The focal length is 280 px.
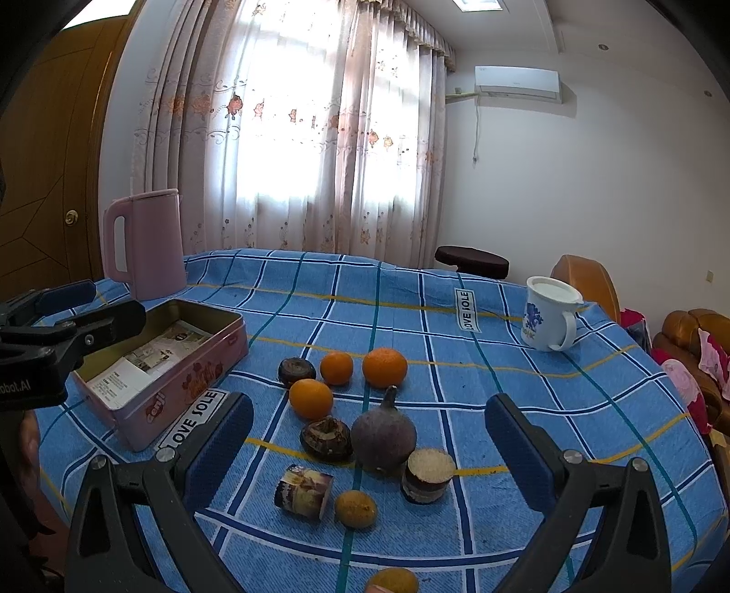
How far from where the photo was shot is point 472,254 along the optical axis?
212.6cm

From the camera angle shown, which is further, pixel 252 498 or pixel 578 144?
pixel 578 144

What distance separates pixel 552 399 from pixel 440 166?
243.7 centimetres

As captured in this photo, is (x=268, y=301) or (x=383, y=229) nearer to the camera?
(x=268, y=301)

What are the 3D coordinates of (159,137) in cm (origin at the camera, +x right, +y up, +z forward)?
(-79.4, 67.3, 67.6)

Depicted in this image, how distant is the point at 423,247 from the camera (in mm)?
2463

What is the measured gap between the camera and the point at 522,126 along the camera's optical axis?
1.793m

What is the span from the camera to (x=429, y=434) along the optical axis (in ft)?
0.735

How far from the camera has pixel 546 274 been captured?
2.082m

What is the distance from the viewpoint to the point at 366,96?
1.360 meters

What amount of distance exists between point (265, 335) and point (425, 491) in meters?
0.281

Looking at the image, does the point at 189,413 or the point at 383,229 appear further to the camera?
the point at 383,229

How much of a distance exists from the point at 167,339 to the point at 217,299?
0.496 ft

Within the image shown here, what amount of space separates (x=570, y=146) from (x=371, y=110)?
1712 mm

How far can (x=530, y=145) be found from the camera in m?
1.816

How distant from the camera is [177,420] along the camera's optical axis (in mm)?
202

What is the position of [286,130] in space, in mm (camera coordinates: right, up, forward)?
(-404, 912, 1128)

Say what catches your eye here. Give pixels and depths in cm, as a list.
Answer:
- blue checked cloth (473, 429): 22.6 cm
- small yellow fruit (356, 508): 14.0 cm
- white mug (550, 319): 35.3 cm
- small printed can (303, 491): 13.9 cm
- open pink tin (182, 385): 21.3 cm
- purple beet (384, 435): 17.6 cm
